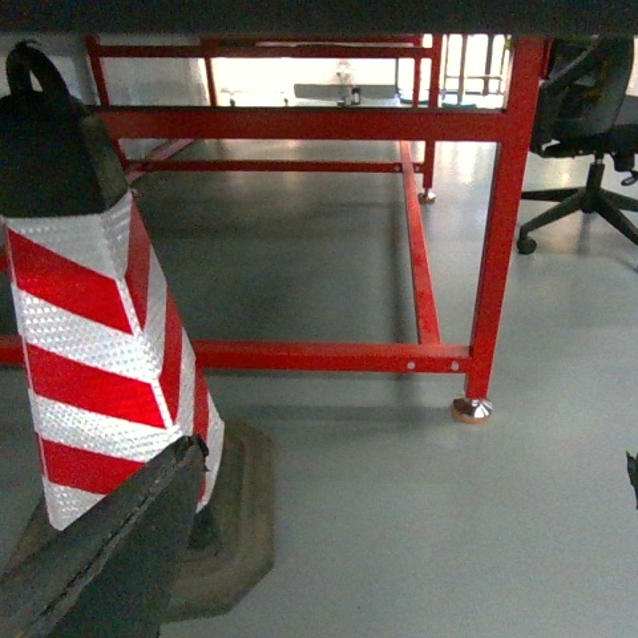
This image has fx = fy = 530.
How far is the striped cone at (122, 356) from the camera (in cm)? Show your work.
Physical size ~ 20.4 cm
Endpoints: (28, 372), (190, 345)
Apparent size = sqrt((190 - 28)**2 + (372 - 345)**2) = 164 px
Depth = focal length * physical size / apparent size = 530 * 20.4 / 164 = 65.9 cm
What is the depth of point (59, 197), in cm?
54.4
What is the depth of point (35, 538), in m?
0.776
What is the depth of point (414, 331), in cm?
132.3
